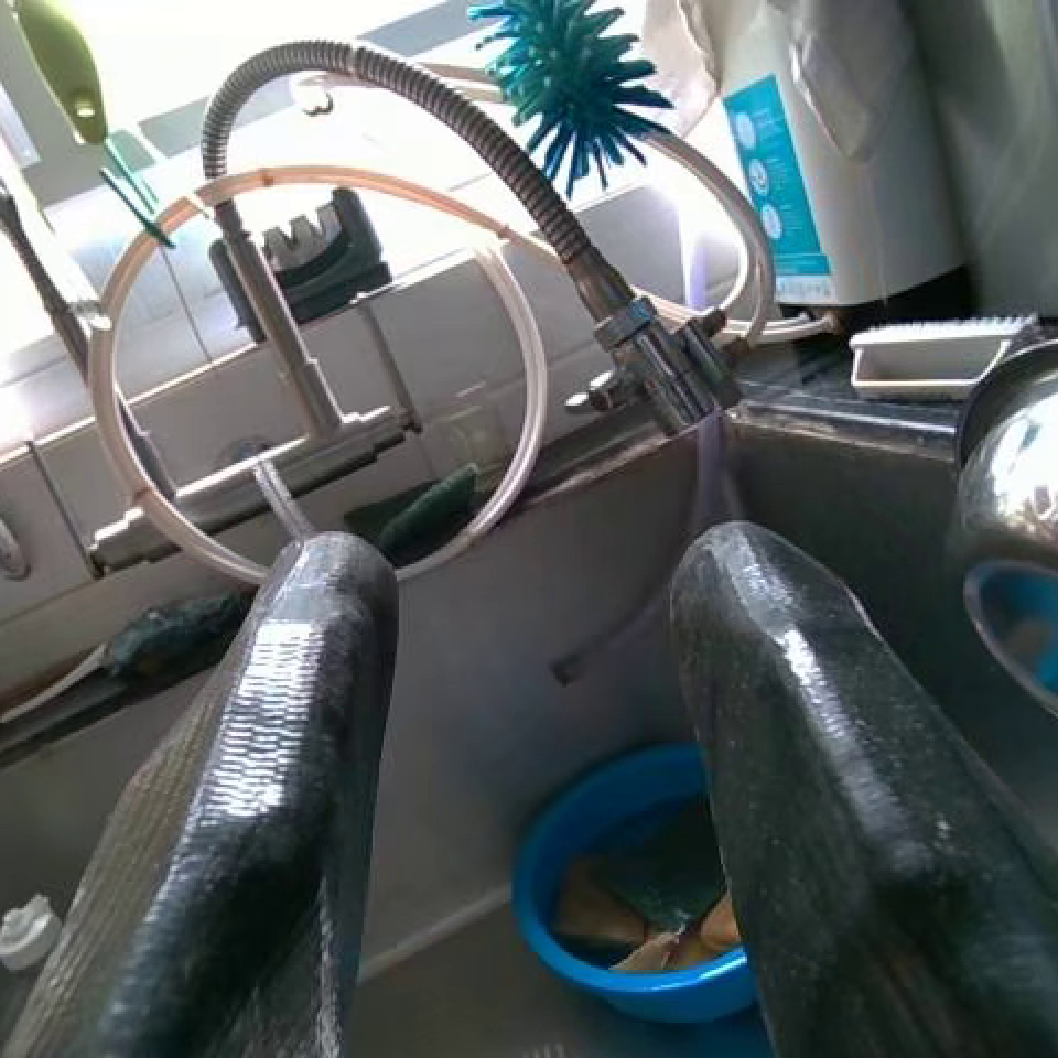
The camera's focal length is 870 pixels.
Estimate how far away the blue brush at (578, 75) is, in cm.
32.1
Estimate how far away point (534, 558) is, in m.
0.494
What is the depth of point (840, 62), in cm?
37.6
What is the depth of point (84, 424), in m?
0.472
